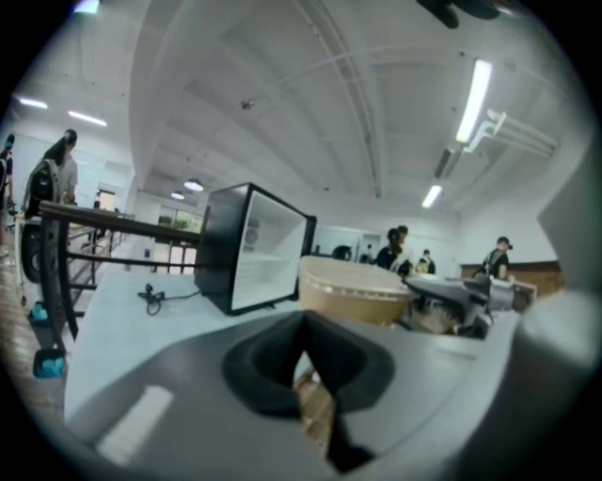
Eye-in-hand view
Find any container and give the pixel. 354,291
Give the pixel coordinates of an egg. I can't answer that: there isn't an egg in the photo.
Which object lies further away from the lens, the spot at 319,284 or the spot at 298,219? The spot at 298,219 is further.
